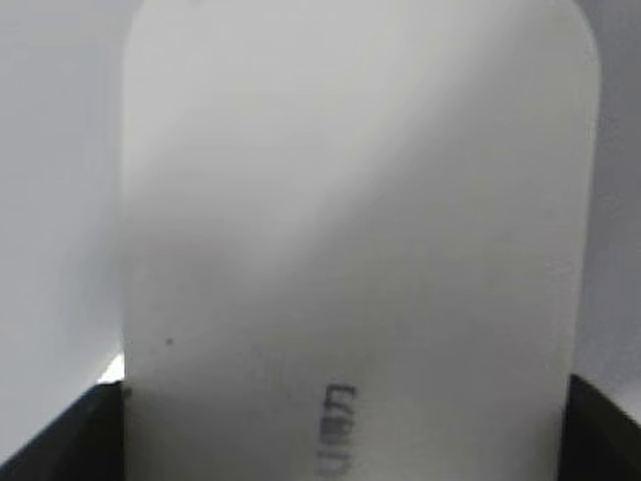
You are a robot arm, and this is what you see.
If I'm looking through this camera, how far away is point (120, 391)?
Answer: 11.3 cm.
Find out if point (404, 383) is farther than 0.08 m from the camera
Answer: Yes.
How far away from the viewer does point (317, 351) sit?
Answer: 11.2 cm.
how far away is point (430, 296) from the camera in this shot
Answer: 11.0 cm.
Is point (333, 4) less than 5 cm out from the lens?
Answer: No.
